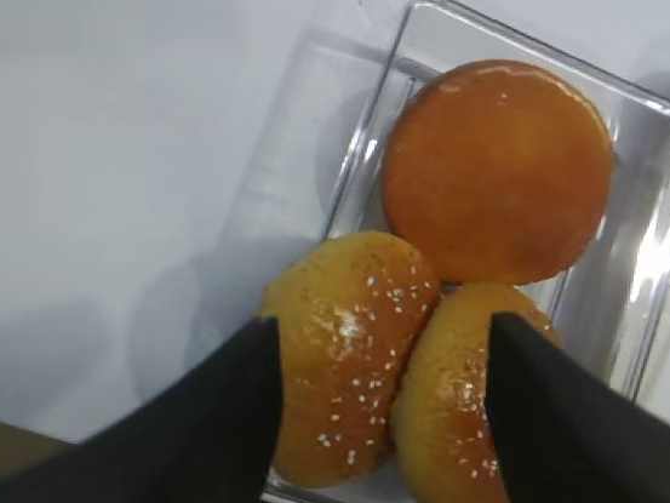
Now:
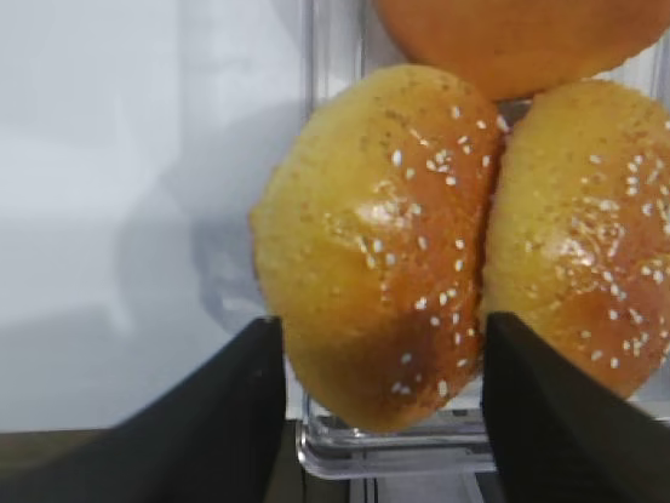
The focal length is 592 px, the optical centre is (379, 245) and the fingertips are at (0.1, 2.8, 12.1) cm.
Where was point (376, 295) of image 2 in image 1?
[330, 362]
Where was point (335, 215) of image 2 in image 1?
[322, 301]
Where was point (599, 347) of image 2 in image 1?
[465, 456]
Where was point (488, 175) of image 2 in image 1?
[423, 317]
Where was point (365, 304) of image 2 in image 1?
[321, 366]
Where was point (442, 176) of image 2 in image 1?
[394, 304]
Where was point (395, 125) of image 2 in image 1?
[374, 263]
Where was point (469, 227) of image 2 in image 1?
[401, 345]
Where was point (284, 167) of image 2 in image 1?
[298, 264]
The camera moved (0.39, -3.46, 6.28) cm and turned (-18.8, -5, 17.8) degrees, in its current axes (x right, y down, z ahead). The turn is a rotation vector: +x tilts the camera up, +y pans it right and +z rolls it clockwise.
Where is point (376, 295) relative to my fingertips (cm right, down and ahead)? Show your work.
Match in image 1: (330, 362)
Lens distortion: small
Without the rotation = (330, 362) rotated by (18.8, 5, -17.8) degrees = (389, 170)
Parallax in y = 170 − 295 = -125 px
Pixels from centre = 170 − 245 = -75 px
Depth = (focal length × move down − pixels from centre × move ahead) ÷ parallax = (592 × (-3.46) − (-75) × 6.28) ÷ (-125) = (-2048.32 − (-471)) ÷ (-125) = -1577.32 ÷ (-125) = 12.6 cm
Right of the camera = (x − centre x) × depth ÷ focal length = (376 − 379) × 12.6 ÷ 592 = -0.1 cm
Down from the camera = (y − centre y) × depth ÷ focal length = (295 − 245) × 12.6 ÷ 592 = 1.1 cm
Offset = (right, down, depth) − fingertips = (-0.1, 1.1, 12.6) − (0.1, 2.8, 12.1) = (-0.2, -1.7, 0.5) cm
Between the fingers? maybe
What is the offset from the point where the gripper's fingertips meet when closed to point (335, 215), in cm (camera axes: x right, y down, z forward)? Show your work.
Match in image 1: (322, 301)
Lens distortion: small
Without the rotation = (322, 301) rotated by (18.8, 5, -17.8) degrees = (362, 114)
Parallax in y = 114 − 215 = -101 px
Pixels from centre = 114 − 245 = -131 px
Depth = (focal length × move down − pixels from centre × move ahead) ÷ parallax = (592 × (-3.46) − (-131) × 6.28) ÷ (-101) = (-2048.32 − (-822.68)) ÷ (-101) = -1225.64 ÷ (-101) = 12.1 cm
Right of the camera = (x − centre x) × depth ÷ focal length = (335 − 379) × 12.1 ÷ 592 = -0.9 cm
Down from the camera = (y − centre y) × depth ÷ focal length = (215 − 245) × 12.1 ÷ 592 = -0.6 cm
Offset = (right, down, depth) − fingertips = (-0.9, -0.6, 12.1) − (0.1, 2.8, 12.1) = (-1.0, -3.4, 0.0) cm
Between the fingers? no
